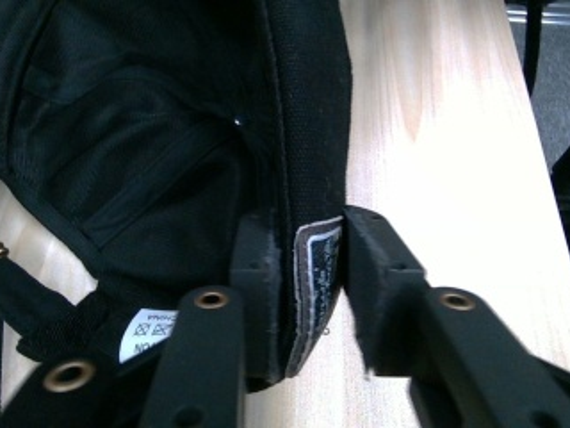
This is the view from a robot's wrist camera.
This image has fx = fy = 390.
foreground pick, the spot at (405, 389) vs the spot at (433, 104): The spot at (405, 389)
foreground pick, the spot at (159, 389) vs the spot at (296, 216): The spot at (159, 389)
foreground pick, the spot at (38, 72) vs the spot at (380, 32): The spot at (38, 72)
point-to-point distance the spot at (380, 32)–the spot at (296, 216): 196 mm
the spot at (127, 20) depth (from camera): 200 mm
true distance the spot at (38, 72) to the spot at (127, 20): 52 mm
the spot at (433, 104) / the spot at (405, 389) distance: 145 mm
